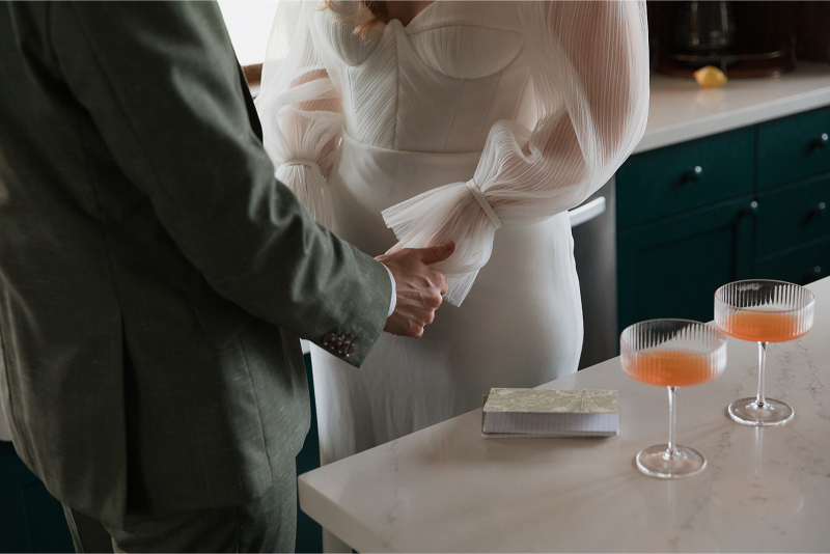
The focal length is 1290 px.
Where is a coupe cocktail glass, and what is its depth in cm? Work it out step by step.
Location: (671, 371)
Edges: (669, 477), (673, 320)
Size in pixels = √((673 − 669)² + (477 − 320)²) = 157 px
Actual size ≈ 16.3 cm
Distance = focal length × actual size ÷ size in pixels = 1290 × 16.3 ÷ 157 = 133.9 cm
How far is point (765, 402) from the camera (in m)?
1.451
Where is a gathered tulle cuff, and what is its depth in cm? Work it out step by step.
Location: (446, 226)
Edges: (418, 195), (480, 268)
Size in pixels = √((480 − 418)² + (268 − 195)²) = 96 px
Actual size ≈ 12.0 cm
Distance = focal length × actual size ÷ size in pixels = 1290 × 12.0 ÷ 96 = 161.2 cm
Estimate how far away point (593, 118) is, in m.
1.556
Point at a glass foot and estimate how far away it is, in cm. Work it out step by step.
Location: (670, 463)
Edges: (637, 461), (706, 463)
Size in pixels = √((706 − 637)² + (463 − 461)²) = 69 px
Actual size ≈ 7.1 cm
Distance = focal length × actual size ÷ size in pixels = 1290 × 7.1 ÷ 69 = 132.7 cm
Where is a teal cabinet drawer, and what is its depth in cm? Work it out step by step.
Location: (682, 178)
Edges: (617, 200), (753, 151)
Size in pixels = √((753 − 617)² + (200 − 151)²) = 145 px
Actual size ≈ 30.9 cm
Distance = focal length × actual size ÷ size in pixels = 1290 × 30.9 ÷ 145 = 274.9 cm
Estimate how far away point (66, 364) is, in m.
1.351
